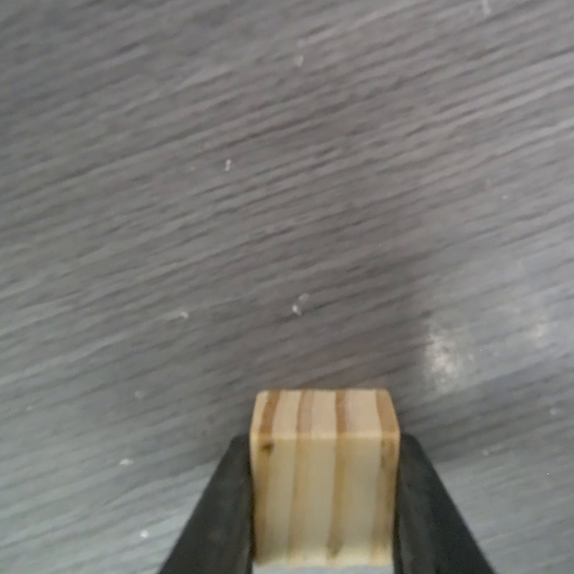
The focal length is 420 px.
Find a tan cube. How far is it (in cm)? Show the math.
Position in the image: (324, 436)
Edge pixels: (253, 478), (396, 478)
Size in the image = 396 − 253 = 143 px
Physical size ≈ 2.6 cm
Distance = focal length × physical size ÷ size in the image = 420 × 2.6 ÷ 143 = 7.6 cm
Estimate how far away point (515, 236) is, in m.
0.09
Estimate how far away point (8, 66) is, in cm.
7.7
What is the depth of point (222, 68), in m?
0.08
